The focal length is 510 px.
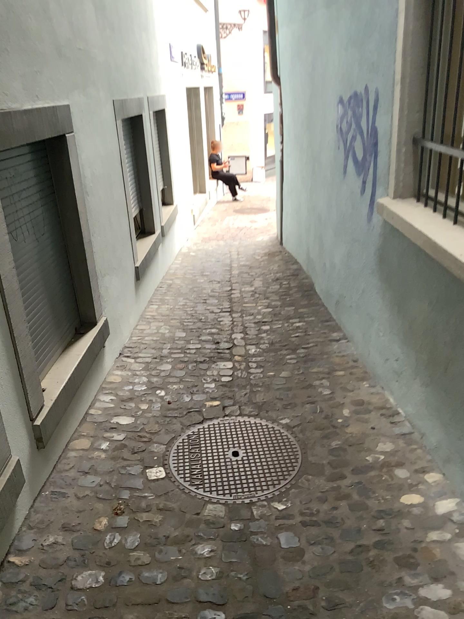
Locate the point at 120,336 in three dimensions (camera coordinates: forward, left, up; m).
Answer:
(3.92, 0.84, -0.25)

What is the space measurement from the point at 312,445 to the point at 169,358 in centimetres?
140

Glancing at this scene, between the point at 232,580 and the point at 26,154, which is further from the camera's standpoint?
the point at 26,154

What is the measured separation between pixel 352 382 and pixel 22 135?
231 centimetres

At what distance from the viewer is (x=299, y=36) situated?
4957 millimetres

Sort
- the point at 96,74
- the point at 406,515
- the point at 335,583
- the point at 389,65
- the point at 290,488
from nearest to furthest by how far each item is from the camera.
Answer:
the point at 335,583 < the point at 406,515 < the point at 290,488 < the point at 389,65 < the point at 96,74

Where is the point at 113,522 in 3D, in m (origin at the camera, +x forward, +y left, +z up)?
(2.19, 0.50, -0.94)

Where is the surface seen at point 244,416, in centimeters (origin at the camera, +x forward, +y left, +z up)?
(301, -8, -66)

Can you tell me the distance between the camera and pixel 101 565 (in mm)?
1972

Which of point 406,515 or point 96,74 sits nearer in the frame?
point 406,515

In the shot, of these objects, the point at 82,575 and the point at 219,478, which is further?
the point at 219,478

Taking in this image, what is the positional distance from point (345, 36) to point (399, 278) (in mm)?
1850

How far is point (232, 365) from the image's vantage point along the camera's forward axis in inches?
142

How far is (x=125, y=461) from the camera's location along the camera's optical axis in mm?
2590

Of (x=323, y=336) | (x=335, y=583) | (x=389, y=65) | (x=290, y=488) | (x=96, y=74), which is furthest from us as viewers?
(x=323, y=336)

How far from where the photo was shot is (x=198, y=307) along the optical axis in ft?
15.3

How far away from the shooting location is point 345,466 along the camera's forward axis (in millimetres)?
2480

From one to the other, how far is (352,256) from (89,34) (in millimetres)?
2325

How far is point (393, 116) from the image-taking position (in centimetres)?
275

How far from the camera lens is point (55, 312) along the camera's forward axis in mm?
2820

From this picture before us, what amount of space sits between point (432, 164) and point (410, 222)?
0.46 m

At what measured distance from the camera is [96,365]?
126 inches

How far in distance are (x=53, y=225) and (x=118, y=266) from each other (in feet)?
3.28
